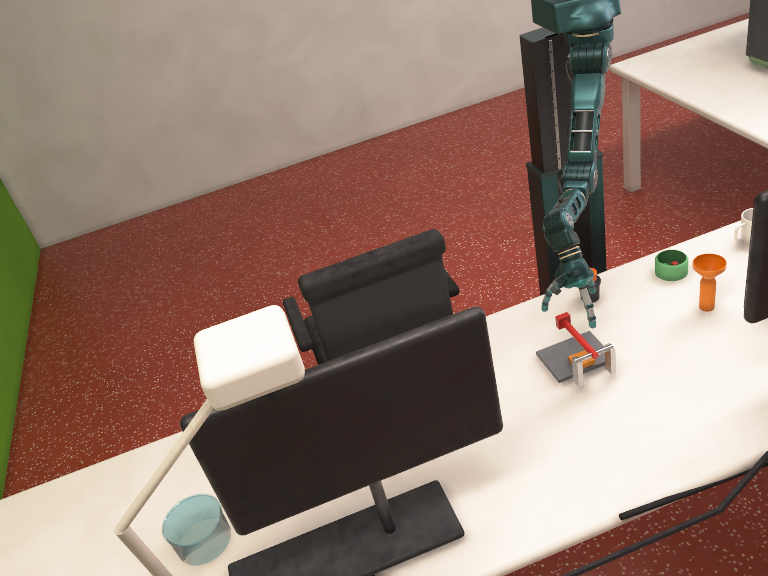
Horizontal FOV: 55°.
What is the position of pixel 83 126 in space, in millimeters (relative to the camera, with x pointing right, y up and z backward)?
(-1972, 1060, -4835)

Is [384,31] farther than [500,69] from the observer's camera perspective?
No

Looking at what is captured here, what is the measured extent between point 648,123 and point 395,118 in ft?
5.85

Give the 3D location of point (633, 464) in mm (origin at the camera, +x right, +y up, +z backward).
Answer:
(613, -433, -1810)

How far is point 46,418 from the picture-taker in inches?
143.44

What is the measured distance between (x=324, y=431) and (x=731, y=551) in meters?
1.60

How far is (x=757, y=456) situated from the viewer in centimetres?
176.0

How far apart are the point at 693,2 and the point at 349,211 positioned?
3333mm

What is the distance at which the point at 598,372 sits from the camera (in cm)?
208.0

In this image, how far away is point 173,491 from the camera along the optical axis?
205.1cm

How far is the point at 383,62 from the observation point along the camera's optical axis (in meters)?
5.23

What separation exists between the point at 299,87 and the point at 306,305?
6.277 feet

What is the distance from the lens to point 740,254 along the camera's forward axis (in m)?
2.37

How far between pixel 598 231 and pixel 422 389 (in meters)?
1.35

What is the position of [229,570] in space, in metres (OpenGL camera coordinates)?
(-0.373, -0.682, -1.779)

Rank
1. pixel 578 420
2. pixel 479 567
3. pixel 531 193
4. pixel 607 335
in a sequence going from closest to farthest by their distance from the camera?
pixel 479 567
pixel 578 420
pixel 607 335
pixel 531 193

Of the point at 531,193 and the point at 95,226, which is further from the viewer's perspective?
the point at 95,226

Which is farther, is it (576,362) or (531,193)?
(531,193)

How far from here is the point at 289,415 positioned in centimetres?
147.8

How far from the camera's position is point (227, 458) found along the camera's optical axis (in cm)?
148.6

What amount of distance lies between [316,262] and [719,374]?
2.67 metres

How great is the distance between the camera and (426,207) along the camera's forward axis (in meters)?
4.53

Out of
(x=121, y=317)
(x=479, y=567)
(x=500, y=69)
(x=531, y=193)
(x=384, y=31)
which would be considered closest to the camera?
(x=479, y=567)
